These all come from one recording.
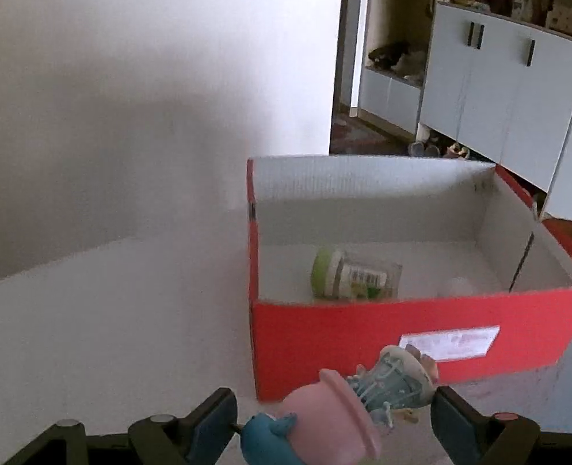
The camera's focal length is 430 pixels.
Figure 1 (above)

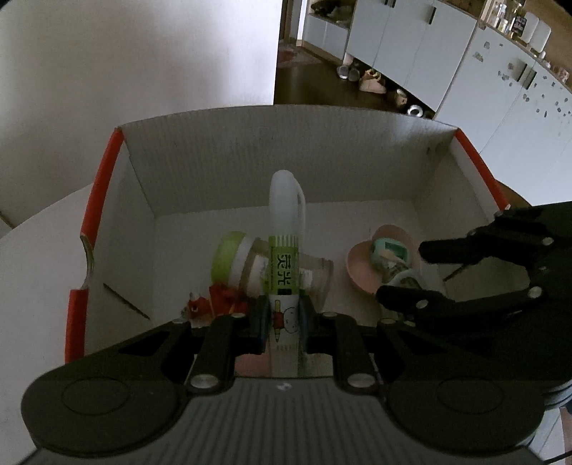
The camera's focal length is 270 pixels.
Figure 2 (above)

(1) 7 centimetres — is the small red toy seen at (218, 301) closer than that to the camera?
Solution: No.
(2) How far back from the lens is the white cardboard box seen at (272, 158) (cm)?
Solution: 19.7 centimetres.
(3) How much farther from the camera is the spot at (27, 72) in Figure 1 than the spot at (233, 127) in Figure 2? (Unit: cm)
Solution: 66.0 centimetres.
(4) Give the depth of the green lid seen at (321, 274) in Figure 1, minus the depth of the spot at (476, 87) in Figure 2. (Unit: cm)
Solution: -73.0 centimetres.
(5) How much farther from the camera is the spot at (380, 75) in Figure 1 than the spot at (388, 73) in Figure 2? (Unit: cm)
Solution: 108.8 centimetres.
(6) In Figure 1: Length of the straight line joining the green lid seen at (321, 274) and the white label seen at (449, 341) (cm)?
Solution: 14.0 centimetres.
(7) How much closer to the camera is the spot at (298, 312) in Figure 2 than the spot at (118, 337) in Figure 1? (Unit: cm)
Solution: 22.3 centimetres.
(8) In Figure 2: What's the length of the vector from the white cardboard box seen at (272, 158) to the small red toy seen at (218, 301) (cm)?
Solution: 11.1 centimetres.
